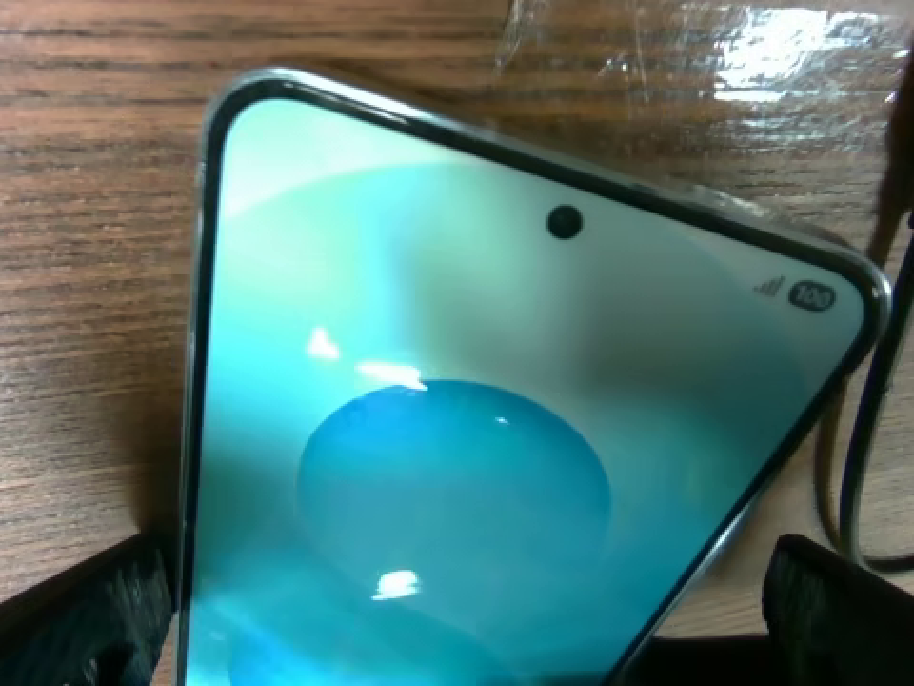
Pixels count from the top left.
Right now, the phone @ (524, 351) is 0.04 m from the gripper tips.
